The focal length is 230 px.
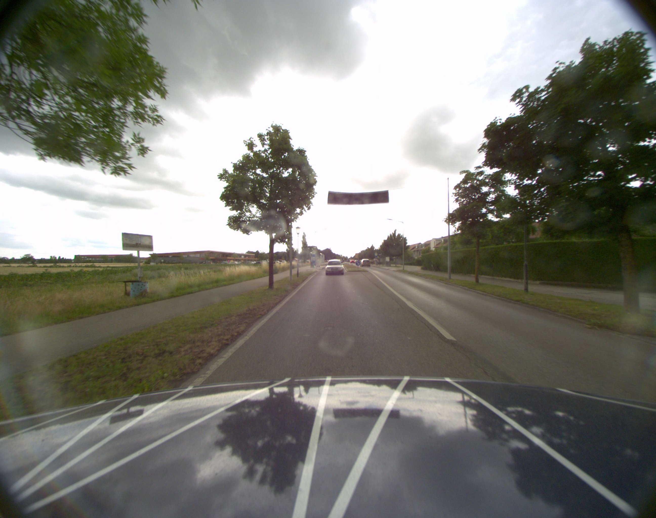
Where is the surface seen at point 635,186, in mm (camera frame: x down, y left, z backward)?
(-1565, -6358, -4785)

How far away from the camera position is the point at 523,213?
23.9ft

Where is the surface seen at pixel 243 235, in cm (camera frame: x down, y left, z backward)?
(-120, 402, -1077)

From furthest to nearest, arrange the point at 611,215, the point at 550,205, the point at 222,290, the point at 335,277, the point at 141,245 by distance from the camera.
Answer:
the point at 335,277 → the point at 222,290 → the point at 141,245 → the point at 550,205 → the point at 611,215

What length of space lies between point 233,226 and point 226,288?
5190 millimetres

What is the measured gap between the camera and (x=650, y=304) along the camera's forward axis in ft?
24.3

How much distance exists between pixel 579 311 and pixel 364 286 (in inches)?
330

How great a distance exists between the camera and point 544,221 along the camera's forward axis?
6.98 meters

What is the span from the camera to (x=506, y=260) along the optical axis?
14034mm

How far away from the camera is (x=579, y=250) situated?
10.9 m

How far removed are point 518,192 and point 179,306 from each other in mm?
12317

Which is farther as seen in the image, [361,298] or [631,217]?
[361,298]

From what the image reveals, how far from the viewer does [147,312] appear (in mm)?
7935

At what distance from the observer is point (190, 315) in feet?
23.6

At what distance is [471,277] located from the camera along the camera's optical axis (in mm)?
17934

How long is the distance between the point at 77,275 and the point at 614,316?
36.5 m

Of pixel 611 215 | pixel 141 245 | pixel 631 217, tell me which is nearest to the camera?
pixel 631 217

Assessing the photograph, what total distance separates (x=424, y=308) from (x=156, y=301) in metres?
10.3

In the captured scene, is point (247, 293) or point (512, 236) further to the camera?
point (512, 236)

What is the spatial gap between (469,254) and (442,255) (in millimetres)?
4449

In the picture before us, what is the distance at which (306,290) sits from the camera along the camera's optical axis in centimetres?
1207

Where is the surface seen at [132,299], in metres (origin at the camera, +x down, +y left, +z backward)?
(1.49, 7.76, -9.09)

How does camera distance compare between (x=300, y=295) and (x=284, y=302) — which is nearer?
(x=284, y=302)
